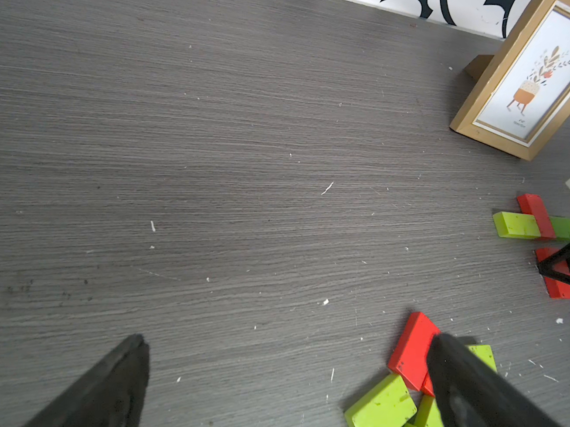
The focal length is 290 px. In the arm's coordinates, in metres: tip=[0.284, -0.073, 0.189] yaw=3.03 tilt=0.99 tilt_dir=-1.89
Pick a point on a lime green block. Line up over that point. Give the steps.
Lime green block: pixel (378, 414)
Going straight down, the gripper lands at: (221, 352)
Error right in the image ≈ 0.134 m
Error up in the image ≈ -0.044 m
Image right, in the arm's axes = (cos(yaw), sin(yaw)) = (cos(3.03), sin(3.03)) = (-0.994, 0.111)
Image up, in the arm's axes = (-sin(yaw), cos(yaw)) = (-0.111, -0.994)
Move = error right × image right + error up × image up = 0.134 × (-0.994, 0.111) + (-0.044) × (-0.111, -0.994) = (-0.128, 0.059) m
Target = tip + move = (0.284, -0.073) + (-0.128, 0.059) = (0.156, -0.014) m
Length of the move = √((-0.128)² + 0.059²) = 0.141 m
Already lined up (within 0.02 m)? 0.141 ≥ 0.02, so no
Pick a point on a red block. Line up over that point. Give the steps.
Red block: pixel (408, 362)
Going straight down, the gripper lands at: (221, 352)
Error right in the image ≈ 0.171 m
Error up in the image ≈ -0.008 m
Image right, in the arm's axes = (cos(yaw), sin(yaw)) = (cos(3.03), sin(3.03)) = (-0.994, 0.111)
Image up, in the arm's axes = (-sin(yaw), cos(yaw)) = (-0.111, -0.994)
Move = error right × image right + error up × image up = 0.171 × (-0.994, 0.111) + (-0.008) × (-0.111, -0.994) = (-0.169, 0.027) m
Target = tip + move = (0.284, -0.073) + (-0.169, 0.027) = (0.115, -0.046) m
Length of the move = √((-0.169)² + 0.027²) = 0.171 m
Already lined up (within 0.02 m)? 0.171 ≥ 0.02, so no
